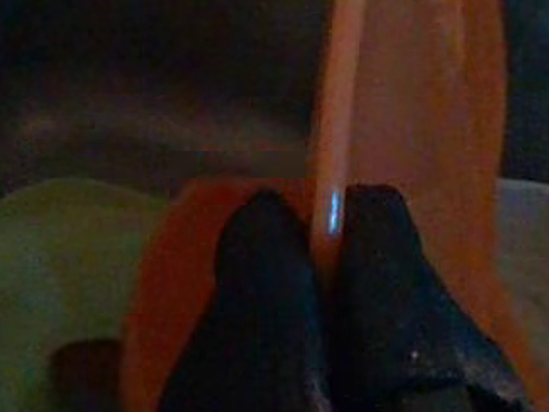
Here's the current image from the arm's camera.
1. Give me the depth of the spot at (317,368).
(A) 7cm
(B) 2cm
(C) 1cm
(D) 4cm
A
2. depth check: the spot at (5,300) beyond the spot at (58,85)?
(A) No
(B) Yes
A
3. How much further from the camera does the spot at (68,255) appear to be than the spot at (400,321)?
(A) 23cm
(B) 5cm
(C) 11cm
A
4. From the camera, how far is the spot at (83,217)?
(A) 32cm
(B) 14cm
(C) 21cm
(D) 47cm
A
5. Give an estimate of the distance between the spot at (317,368) and the spot at (68,255).
(A) 13cm
(B) 48cm
(C) 92cm
(D) 26cm
D
6. What's the distance to the spot at (441,29) from the camera position?
(A) 17cm
(B) 31cm
A
7. How far does the spot at (441,29) sit from the spot at (5,300)?
(A) 33cm
(B) 20cm
B
